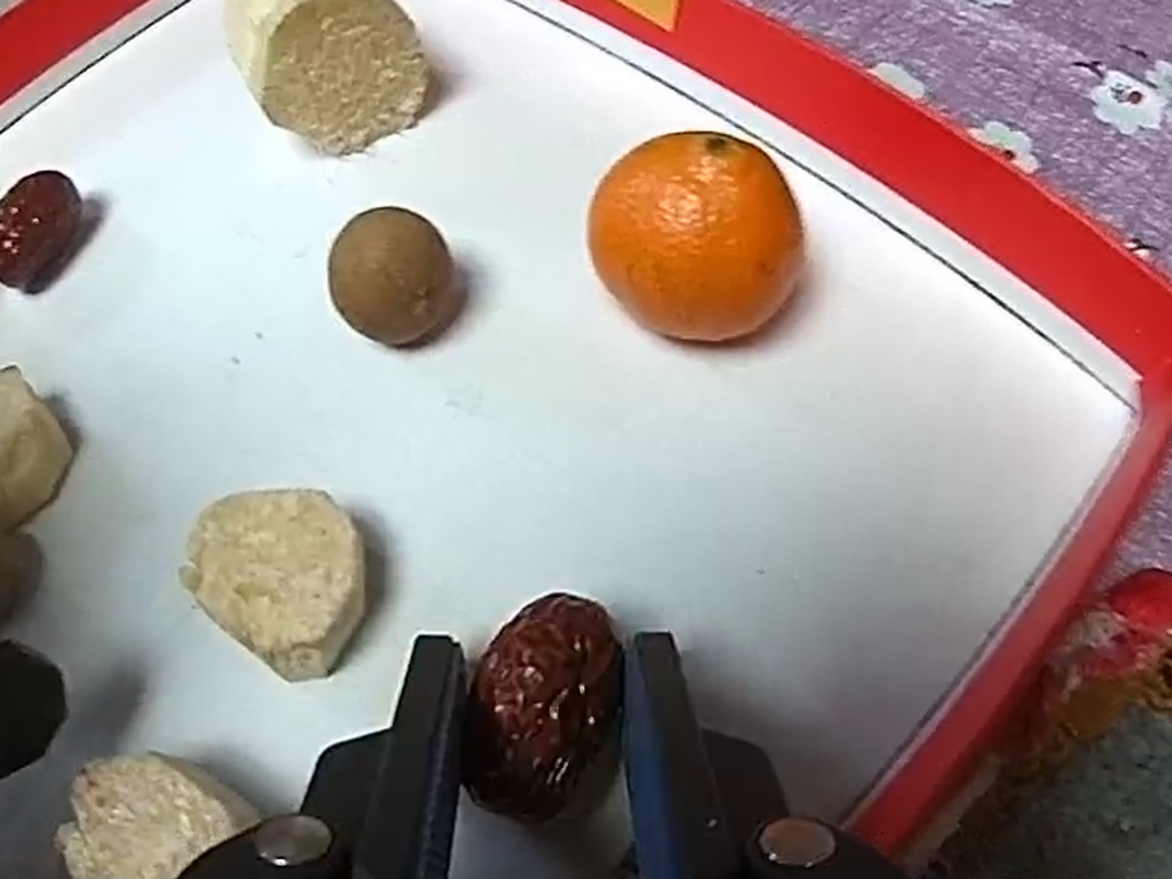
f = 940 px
**After rotating the image 180 degrees, is the small orange seen at (694,227) on the right or left of the wrinkled red date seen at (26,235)? Return JSON.**
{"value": "left"}

**Viewing this photo the right way up, on which side of the wrinkled red date does the small orange seen at (694,227) appear: left or right? Return JSON.**
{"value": "right"}

